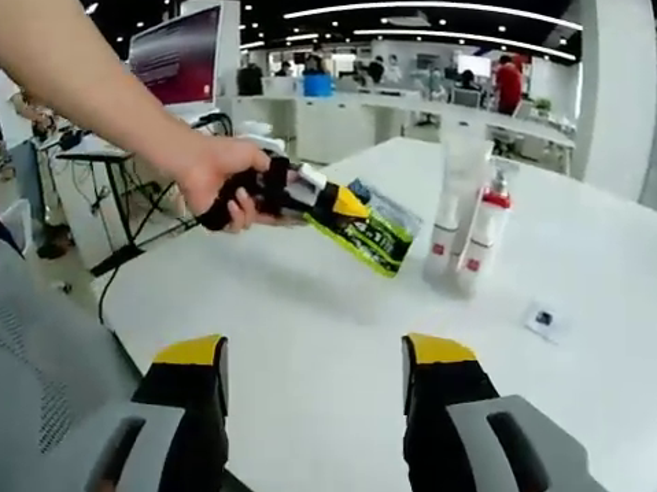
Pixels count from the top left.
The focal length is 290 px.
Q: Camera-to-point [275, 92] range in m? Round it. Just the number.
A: 3.13
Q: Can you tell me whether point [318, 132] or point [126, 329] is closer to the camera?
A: point [126, 329]
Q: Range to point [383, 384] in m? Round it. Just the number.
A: 0.25
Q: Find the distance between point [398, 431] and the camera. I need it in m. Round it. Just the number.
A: 0.21
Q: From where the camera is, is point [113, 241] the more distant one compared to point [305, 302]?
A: Yes
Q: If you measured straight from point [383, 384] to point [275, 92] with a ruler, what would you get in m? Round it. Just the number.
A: 3.57
